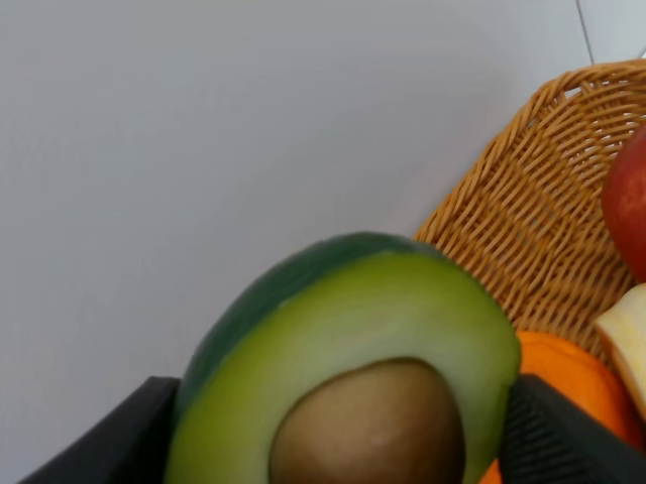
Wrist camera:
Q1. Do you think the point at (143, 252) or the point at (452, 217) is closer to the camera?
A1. The point at (143, 252).

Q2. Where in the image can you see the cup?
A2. I'd need a view that shows the cup, and this one doesn't.

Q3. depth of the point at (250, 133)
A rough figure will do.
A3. It's 10 inches away.

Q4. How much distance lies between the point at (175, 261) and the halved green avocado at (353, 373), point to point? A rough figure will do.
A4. Approximately 6 inches.

